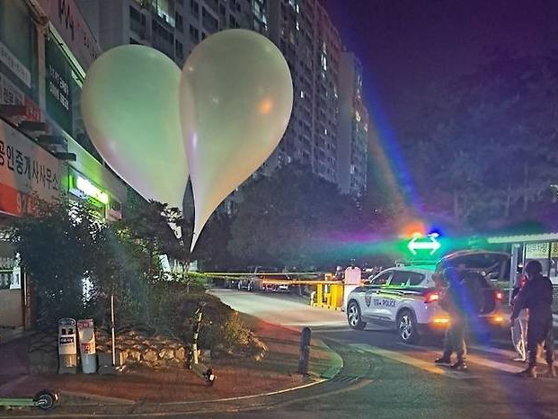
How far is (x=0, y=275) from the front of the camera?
434 inches

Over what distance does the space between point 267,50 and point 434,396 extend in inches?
232

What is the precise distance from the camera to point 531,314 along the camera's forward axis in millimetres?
9252

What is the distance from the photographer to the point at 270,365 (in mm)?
9437

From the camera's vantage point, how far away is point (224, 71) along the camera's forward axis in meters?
9.12

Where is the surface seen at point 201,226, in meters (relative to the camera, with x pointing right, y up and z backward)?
(-1.47, -0.32, -10.83)

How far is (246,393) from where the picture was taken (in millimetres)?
7640

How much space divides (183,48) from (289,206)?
32605mm

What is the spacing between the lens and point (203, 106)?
367 inches

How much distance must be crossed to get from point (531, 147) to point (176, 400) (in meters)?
18.6

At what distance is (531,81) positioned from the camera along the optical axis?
69.9 feet

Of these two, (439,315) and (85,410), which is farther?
(439,315)

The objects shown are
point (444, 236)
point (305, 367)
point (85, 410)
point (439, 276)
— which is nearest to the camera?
point (85, 410)

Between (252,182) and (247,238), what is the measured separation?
7437mm

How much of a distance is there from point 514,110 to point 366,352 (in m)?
14.2

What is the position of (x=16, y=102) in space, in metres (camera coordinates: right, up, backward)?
(-5.59, 2.29, -12.10)

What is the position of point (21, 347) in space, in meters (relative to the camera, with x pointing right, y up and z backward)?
(-4.53, -2.43, -9.98)

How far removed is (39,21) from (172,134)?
6.21 m

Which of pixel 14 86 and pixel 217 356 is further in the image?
pixel 14 86

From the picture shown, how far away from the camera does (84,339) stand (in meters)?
8.22

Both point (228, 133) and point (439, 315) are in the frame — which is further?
point (439, 315)

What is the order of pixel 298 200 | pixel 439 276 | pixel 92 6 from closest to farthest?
pixel 439 276
pixel 298 200
pixel 92 6

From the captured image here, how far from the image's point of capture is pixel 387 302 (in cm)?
1362
